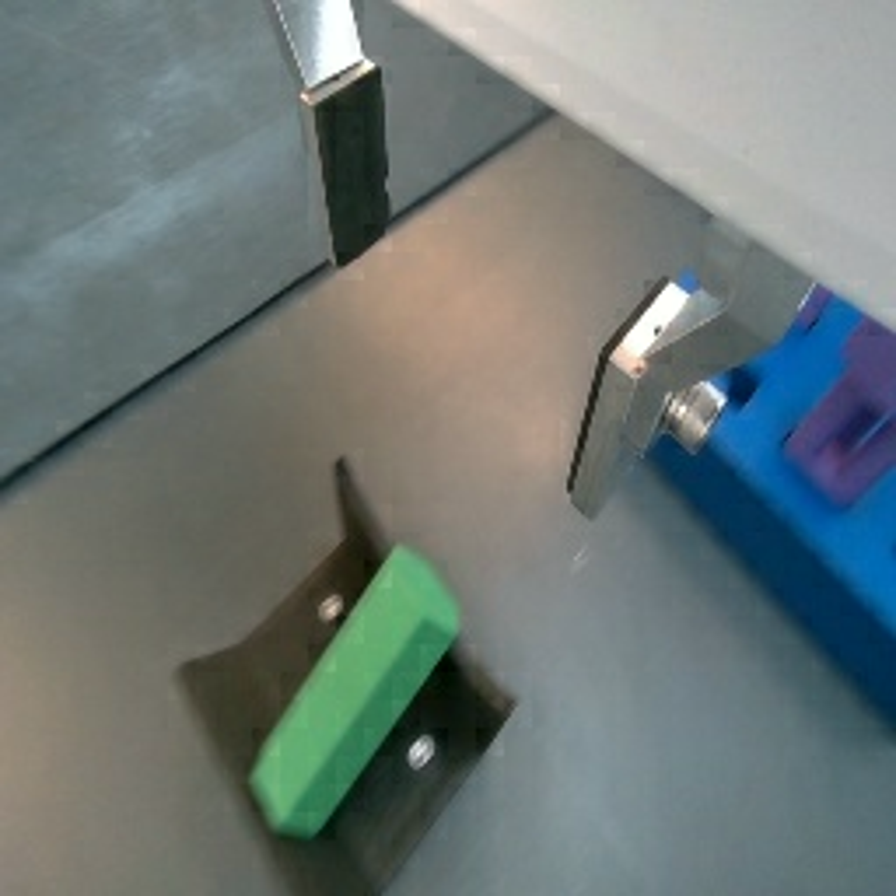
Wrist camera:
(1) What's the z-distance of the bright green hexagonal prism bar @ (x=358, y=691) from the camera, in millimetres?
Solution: 227 mm or so.
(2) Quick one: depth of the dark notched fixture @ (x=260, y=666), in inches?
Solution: Roughly 11.5 in from the viewpoint.
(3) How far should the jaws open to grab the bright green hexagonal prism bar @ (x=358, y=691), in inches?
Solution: Approximately 1.5 in.
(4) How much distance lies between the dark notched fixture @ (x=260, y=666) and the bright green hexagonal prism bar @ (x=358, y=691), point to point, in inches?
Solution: 3.5 in
